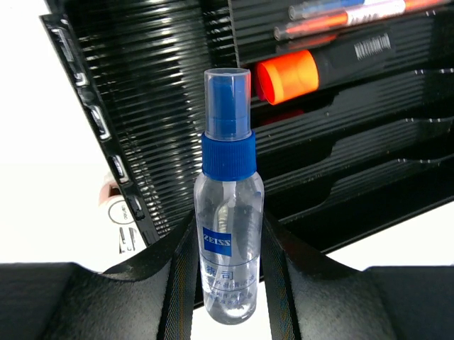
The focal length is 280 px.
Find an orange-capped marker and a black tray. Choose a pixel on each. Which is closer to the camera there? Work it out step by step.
Orange-capped marker: at (286, 78), depth: about 16.9 cm
Black tray: at (92, 120), depth: about 13.5 cm
Depths: 13.5 < 16.9
Closer: black tray
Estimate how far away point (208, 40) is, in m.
0.165
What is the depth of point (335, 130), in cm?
23.8
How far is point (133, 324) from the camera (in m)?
0.056
